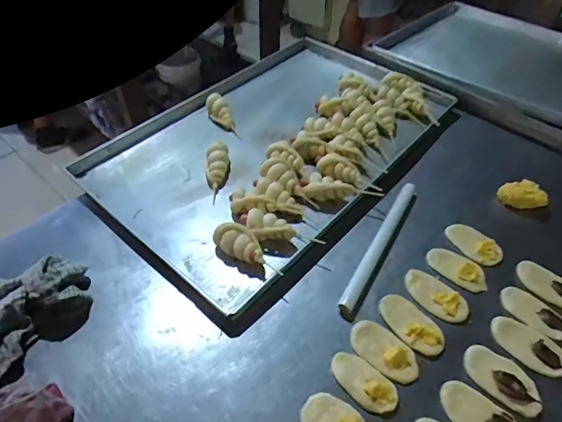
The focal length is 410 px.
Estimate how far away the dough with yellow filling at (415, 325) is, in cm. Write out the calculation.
Edge pixels: (380, 299), (442, 351)
Actual span: about 11.4 cm
Span in the image = sqrt((442 - 380)^2 + (351 - 299)^2) = 81 px
Depth = focal length * actual span / span in the image = 410 * 11.4 / 81 = 57.7 cm
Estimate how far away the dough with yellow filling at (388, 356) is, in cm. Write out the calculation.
Edge pixels: (352, 326), (417, 377)
Actual span: about 11.2 cm
Span in the image = sqrt((417 - 352)^2 + (377 - 326)^2) = 83 px
Depth = focal length * actual span / span in the image = 410 * 11.2 / 83 = 55.3 cm
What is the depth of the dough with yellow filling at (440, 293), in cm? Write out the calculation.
Edge pixels: (404, 276), (467, 317)
Actual span: about 11.2 cm
Span in the image = sqrt((467 - 404)^2 + (317 - 276)^2) = 75 px
Depth = focal length * actual span / span in the image = 410 * 11.2 / 75 = 61.2 cm
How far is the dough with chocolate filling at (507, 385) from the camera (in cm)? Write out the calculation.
Edge pixels: (465, 350), (542, 408)
Actual span: about 12.5 cm
Span in the image = sqrt((542 - 465)^2 + (408 - 350)^2) = 96 px
Depth = focal length * actual span / span in the image = 410 * 12.5 / 96 = 53.4 cm
